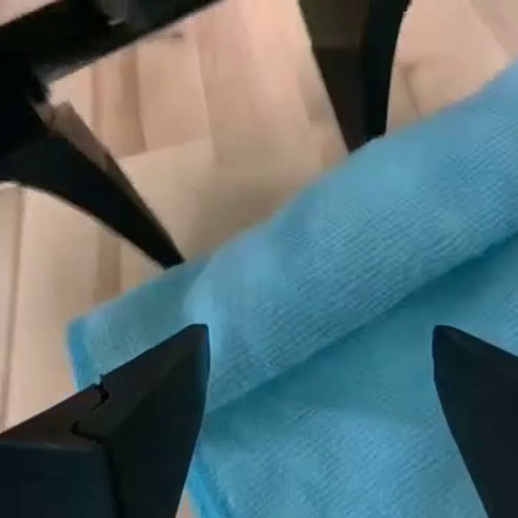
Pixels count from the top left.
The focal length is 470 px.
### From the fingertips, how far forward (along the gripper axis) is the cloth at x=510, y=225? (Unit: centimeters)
4.5 centimeters.

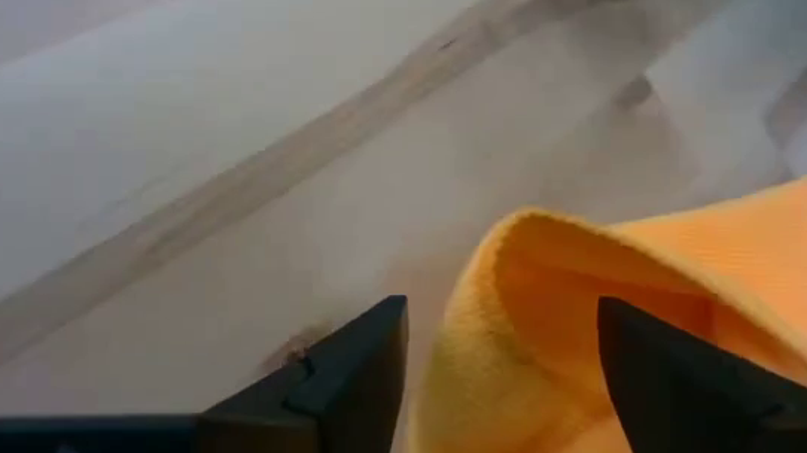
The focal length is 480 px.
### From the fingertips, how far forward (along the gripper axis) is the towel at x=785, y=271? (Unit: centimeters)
3.5 centimeters.

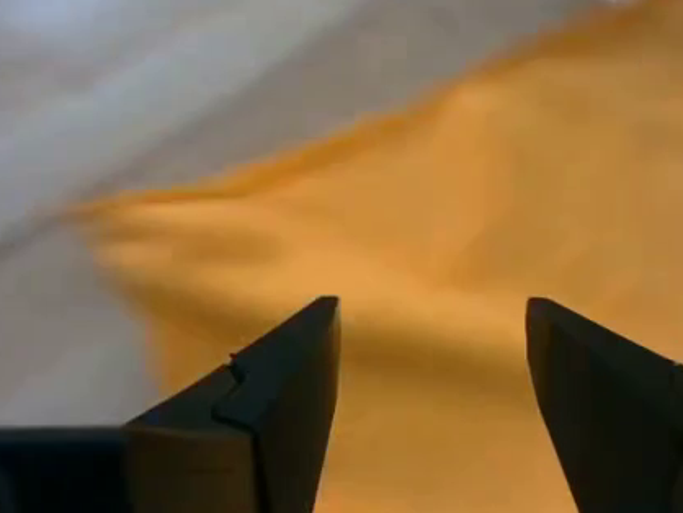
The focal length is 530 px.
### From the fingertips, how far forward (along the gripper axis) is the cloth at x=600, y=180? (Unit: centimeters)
12.7 centimeters.

